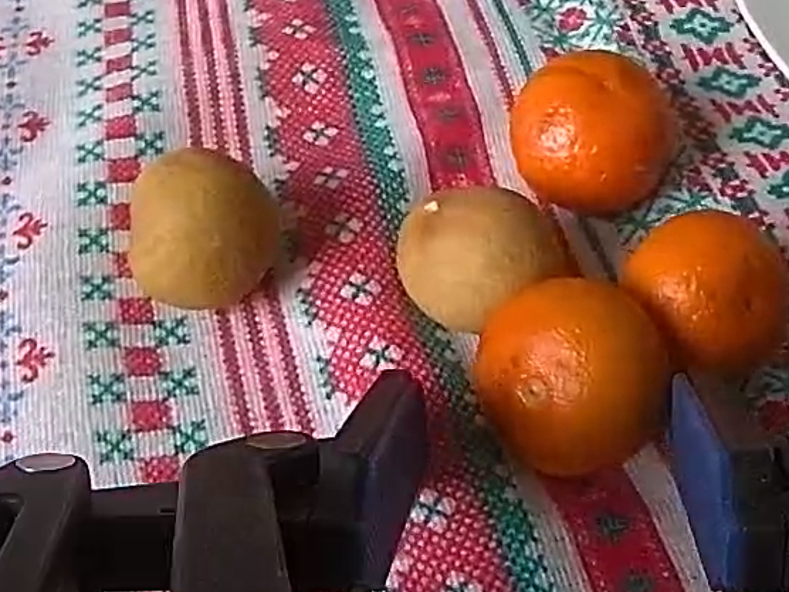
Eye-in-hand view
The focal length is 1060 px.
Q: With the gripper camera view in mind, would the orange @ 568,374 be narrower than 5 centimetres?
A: Yes.
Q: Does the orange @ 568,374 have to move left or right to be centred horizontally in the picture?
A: left
